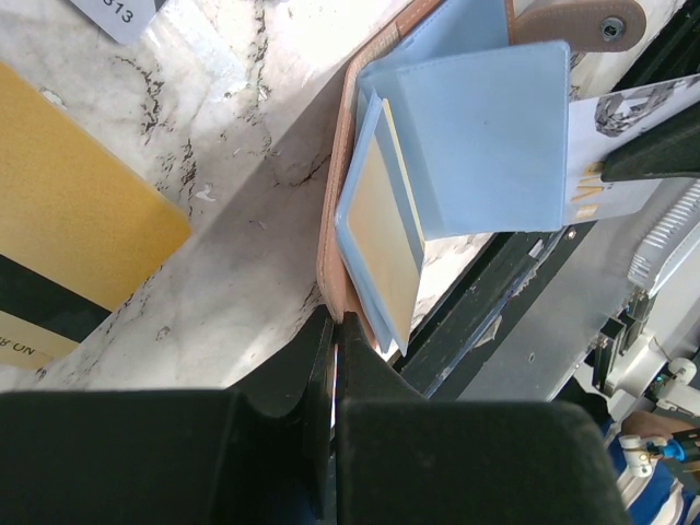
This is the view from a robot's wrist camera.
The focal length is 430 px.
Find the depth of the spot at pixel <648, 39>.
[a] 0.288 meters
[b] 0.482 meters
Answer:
a
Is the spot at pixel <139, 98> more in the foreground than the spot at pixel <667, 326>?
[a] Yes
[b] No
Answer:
a
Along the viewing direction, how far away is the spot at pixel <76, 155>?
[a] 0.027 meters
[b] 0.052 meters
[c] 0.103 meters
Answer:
c
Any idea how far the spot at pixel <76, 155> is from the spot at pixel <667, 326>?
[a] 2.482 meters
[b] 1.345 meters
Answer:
a
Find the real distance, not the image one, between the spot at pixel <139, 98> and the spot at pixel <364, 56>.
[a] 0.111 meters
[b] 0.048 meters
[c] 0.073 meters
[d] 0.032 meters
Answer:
c
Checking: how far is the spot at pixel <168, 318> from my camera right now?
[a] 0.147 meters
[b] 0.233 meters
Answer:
a
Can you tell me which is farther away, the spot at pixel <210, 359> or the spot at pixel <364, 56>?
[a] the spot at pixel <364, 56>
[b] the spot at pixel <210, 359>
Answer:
b
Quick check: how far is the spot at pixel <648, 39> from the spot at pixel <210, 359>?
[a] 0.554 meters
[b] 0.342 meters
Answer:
b
